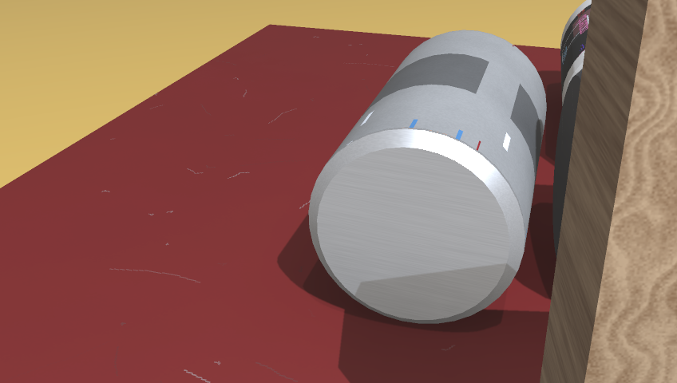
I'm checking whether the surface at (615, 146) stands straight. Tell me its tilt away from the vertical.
~0 deg
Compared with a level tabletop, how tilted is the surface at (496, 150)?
~39 deg
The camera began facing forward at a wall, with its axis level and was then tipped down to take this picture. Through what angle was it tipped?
~26 deg
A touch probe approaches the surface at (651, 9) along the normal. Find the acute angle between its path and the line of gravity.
~90 deg
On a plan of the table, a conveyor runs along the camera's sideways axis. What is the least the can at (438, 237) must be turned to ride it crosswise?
~16 deg
